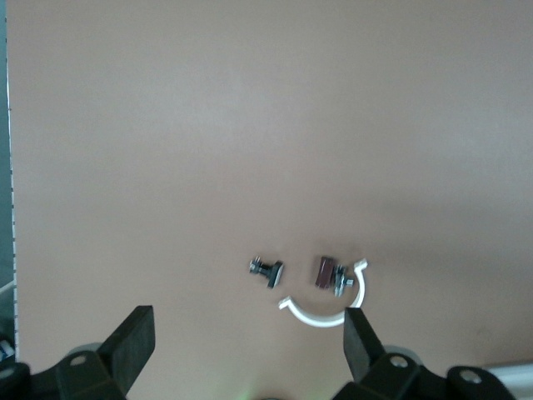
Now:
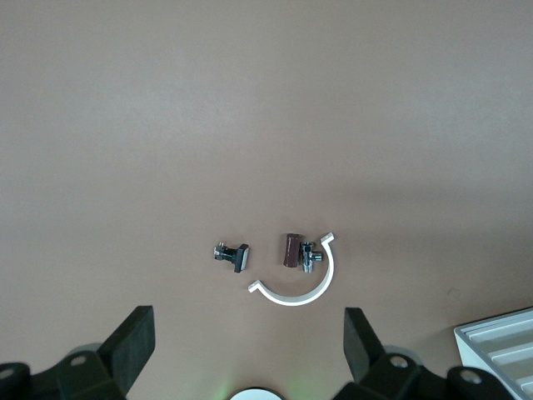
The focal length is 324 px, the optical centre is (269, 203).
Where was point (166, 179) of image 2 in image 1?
[212, 193]
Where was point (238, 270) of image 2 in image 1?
[271, 285]
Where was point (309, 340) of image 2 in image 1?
[332, 361]
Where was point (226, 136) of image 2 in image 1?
[272, 157]
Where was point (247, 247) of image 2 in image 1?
[282, 264]
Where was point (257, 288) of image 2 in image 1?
[287, 305]
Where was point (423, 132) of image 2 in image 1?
[467, 171]
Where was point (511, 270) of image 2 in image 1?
out of view
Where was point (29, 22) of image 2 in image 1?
[107, 41]
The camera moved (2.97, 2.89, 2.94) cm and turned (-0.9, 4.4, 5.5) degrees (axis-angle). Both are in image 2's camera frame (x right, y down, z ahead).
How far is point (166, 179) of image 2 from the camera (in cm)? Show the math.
In image 1: (212, 193)
Lens distortion: small
Without the rotation = (212, 193) rotated by (0.9, -4.4, -5.5) degrees = (185, 195)
Disparity in x = 185 - 166 = 19 px
Pixels from centre = 185 - 269 = -84 px
Depth = (focal length · move right - pixels from centre · move ahead) / disparity = (324 · 2.97 - (-84) · 2.94) / 19 = (962.28 - (-246.96)) / 19 = 1209.24 / 19 = 63.6 cm
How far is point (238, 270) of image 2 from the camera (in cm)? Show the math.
In image 1: (271, 285)
Lens distortion: small
Without the rotation = (271, 285) rotated by (0.9, -4.4, -5.5) degrees = (254, 280)
Disparity in x = 254 - 238 = 16 px
Pixels from centre = 254 - 269 = -15 px
Depth = (focal length · move right - pixels from centre · move ahead) / disparity = (324 · 2.97 - (-15) · 2.94) / 16 = (962.28 - (-44.1)) / 16 = 1006.38 / 16 = 62.9 cm
